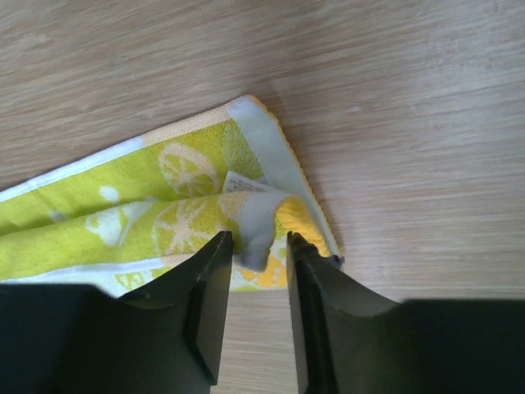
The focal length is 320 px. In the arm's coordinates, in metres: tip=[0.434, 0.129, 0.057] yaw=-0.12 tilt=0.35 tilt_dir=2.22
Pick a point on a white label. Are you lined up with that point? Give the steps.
White label: pixel (235, 182)
Going straight down, the gripper lands at: (257, 235)
Offset right in the image ~ -0.018 m
Offset up in the image ~ 0.012 m
Image right, in the arm's axes = (cos(yaw), sin(yaw)) = (cos(-0.12), sin(-0.12)) = (0.993, -0.120)
Image up, in the arm's axes = (-sin(yaw), cos(yaw)) = (0.120, 0.993)
Move = offset right * image right + offset up * image up = -0.018 * (0.993, -0.120) + 0.012 * (0.120, 0.993) = (-0.016, 0.014) m
Target = tip + move = (0.434, 0.129) + (-0.016, 0.014) = (0.418, 0.143) m
Distance to move = sqrt((-0.016)**2 + 0.014**2) = 0.021 m
Lined up (within 0.02 m)? 0.021 >= 0.02, so no
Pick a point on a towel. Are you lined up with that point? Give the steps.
Towel: pixel (111, 219)
Going straight down, the gripper lands at: (257, 235)
Offset right in the image ~ -0.098 m
Offset up in the image ~ -0.027 m (measured parallel to the ground, though from here the point appears above the landing spot)
Image right, in the arm's axes = (cos(yaw), sin(yaw)) = (cos(-0.12), sin(-0.12)) = (0.993, -0.120)
Image up, in the arm's axes = (-sin(yaw), cos(yaw)) = (0.120, 0.993)
Move = offset right * image right + offset up * image up = -0.098 * (0.993, -0.120) + (-0.027) * (0.120, 0.993) = (-0.101, -0.015) m
Target = tip + move = (0.434, 0.129) + (-0.101, -0.015) = (0.333, 0.114) m
Distance to move = sqrt((-0.101)**2 + (-0.015)**2) = 0.102 m
Lined up (within 0.02 m)? 0.102 >= 0.02, so no
